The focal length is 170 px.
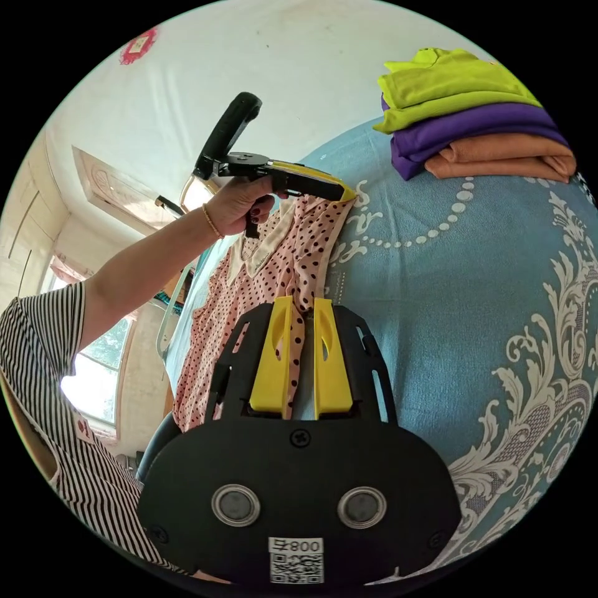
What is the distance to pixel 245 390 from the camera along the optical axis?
63mm

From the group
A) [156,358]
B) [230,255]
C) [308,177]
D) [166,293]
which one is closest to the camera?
[308,177]

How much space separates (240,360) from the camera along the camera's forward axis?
0.244ft

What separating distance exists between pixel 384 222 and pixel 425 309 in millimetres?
123

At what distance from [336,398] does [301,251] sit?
219mm

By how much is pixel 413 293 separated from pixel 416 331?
0.035m

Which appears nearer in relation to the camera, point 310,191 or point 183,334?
point 310,191

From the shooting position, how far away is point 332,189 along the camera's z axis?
0.207 m

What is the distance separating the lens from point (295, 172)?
18.4cm

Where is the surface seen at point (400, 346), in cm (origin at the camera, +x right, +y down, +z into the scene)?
(8.2, 3.5, 12.8)

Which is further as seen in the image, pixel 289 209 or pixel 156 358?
pixel 156 358

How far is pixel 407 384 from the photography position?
0.111 m

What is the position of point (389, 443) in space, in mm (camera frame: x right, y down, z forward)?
(28, 45, 41)

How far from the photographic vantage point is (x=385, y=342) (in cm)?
13.8

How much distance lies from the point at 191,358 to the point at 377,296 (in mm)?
528

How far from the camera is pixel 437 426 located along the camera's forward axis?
8.1 cm

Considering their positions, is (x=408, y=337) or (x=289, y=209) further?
(x=289, y=209)

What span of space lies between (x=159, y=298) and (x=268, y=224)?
2440mm

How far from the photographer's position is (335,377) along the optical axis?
0.228 ft

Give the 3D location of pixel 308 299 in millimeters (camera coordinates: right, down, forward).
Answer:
(8, -4, 202)

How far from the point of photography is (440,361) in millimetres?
100

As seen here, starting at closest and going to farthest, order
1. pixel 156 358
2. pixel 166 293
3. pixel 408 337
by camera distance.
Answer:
pixel 408 337 < pixel 166 293 < pixel 156 358

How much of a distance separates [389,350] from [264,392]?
0.113 meters
